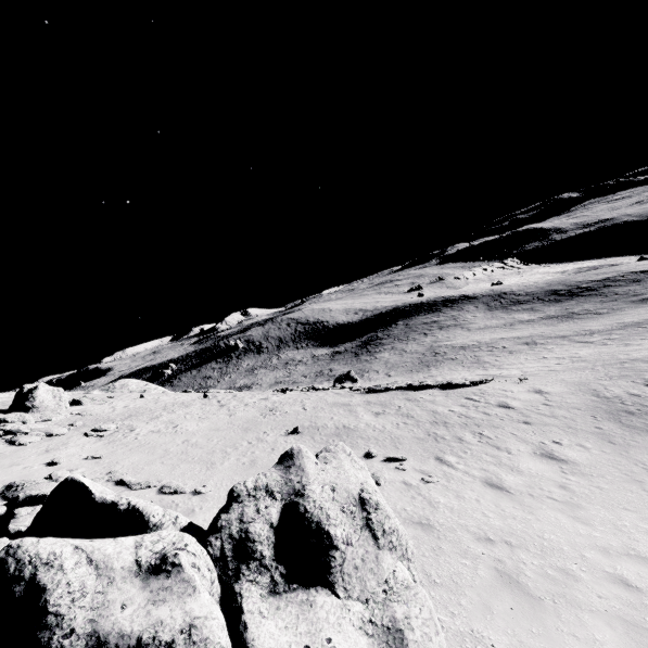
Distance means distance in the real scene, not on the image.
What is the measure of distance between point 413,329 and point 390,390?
1998 inches

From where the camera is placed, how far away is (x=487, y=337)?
51.5 m

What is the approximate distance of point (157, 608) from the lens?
4.18 meters

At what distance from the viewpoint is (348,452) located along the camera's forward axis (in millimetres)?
7584

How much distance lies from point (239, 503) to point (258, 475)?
601mm

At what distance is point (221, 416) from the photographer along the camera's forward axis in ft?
72.5

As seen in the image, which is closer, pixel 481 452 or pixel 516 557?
pixel 516 557

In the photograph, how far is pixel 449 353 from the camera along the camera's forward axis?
4623cm

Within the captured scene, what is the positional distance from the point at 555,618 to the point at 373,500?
11.0 feet

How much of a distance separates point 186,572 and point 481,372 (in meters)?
34.4

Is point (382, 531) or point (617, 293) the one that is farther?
point (617, 293)

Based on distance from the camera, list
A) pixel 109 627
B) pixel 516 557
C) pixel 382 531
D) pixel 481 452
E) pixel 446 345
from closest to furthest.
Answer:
pixel 109 627, pixel 382 531, pixel 516 557, pixel 481 452, pixel 446 345

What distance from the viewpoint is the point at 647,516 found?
8612 mm

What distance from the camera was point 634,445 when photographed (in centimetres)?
1230

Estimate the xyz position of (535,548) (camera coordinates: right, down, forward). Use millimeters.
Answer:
(4608, 4893, 7554)

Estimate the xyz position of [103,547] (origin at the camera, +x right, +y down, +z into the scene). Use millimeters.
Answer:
(-2780, 2833, 4461)

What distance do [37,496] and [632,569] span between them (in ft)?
46.0

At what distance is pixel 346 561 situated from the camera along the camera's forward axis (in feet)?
18.1

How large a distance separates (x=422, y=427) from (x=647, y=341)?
25291mm

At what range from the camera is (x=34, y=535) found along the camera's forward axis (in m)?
5.54

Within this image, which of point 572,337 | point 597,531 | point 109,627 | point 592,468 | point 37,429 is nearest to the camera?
point 109,627

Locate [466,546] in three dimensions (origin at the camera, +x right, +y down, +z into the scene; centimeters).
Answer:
(315, 493, 771)

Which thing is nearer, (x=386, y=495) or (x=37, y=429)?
(x=386, y=495)
